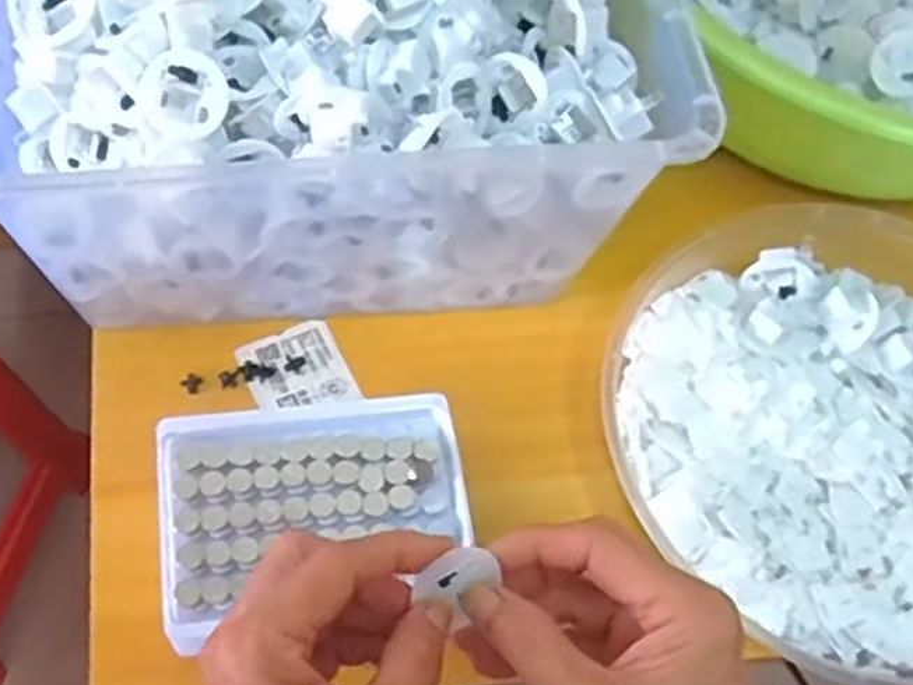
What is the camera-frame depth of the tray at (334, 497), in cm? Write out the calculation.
Edges: (159, 523), (473, 525)
Physical span across the line of sight ≈ 13.8 cm
Span in the image = √((473 − 159)² + (525 − 523)²) = 314 px
Focal length ≈ 950 px
Distance = focal length × physical span ÷ span in the image = 950 × 13.8 ÷ 314 = 41.8 cm
